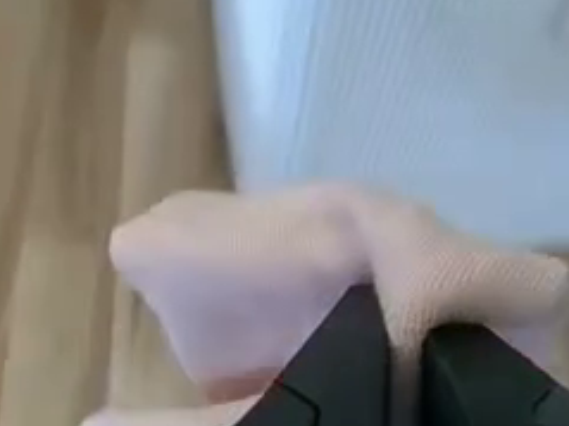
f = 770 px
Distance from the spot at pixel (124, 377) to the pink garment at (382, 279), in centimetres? Around 26.0 centimetres.
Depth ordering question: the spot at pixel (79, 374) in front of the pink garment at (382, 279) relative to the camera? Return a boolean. False
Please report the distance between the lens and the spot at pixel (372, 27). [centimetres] Around 24.8 centimetres.
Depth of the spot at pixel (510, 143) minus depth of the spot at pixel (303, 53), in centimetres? Around 5.4 centimetres.
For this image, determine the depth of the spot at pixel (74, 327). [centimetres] Around 35.2 centimetres.
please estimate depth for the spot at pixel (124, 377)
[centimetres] Around 34.1 centimetres.
